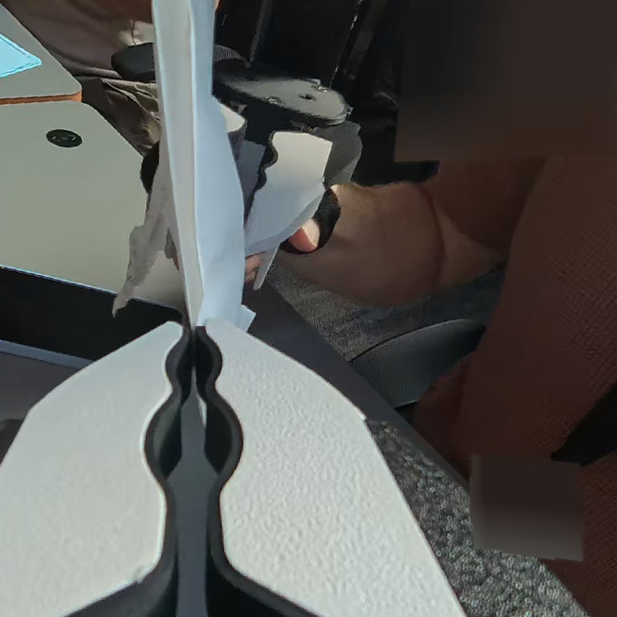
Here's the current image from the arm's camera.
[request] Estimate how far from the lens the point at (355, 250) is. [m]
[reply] 0.505 m
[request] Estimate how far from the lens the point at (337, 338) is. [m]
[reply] 1.667 m
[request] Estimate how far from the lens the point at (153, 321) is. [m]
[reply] 0.405 m
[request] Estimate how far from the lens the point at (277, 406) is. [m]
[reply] 0.098 m
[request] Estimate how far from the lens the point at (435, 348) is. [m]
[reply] 0.704 m
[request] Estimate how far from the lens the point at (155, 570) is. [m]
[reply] 0.066 m
